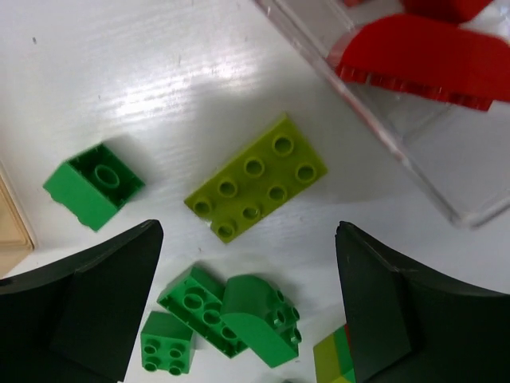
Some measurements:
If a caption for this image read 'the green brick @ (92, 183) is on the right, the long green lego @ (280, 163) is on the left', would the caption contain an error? yes
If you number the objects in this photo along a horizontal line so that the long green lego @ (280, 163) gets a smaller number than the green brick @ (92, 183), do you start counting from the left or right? right
